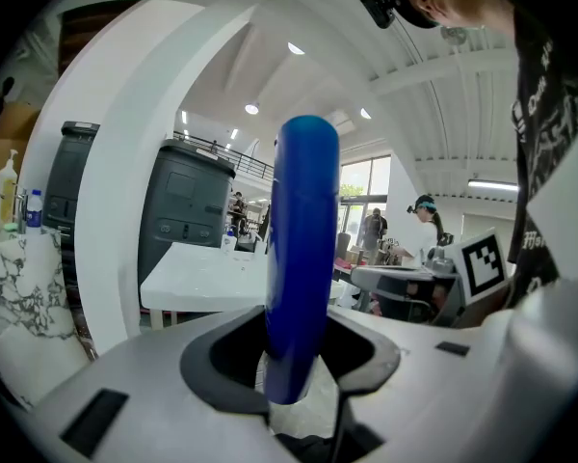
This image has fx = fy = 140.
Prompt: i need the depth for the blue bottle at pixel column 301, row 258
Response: 6.3 centimeters

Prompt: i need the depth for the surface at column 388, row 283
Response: 14.5 centimeters

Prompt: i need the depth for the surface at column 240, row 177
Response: 588.9 centimeters

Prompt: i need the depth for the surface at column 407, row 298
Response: 12.7 centimeters

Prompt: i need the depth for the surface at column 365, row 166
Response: 537.0 centimeters

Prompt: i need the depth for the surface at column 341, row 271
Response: 122.4 centimeters

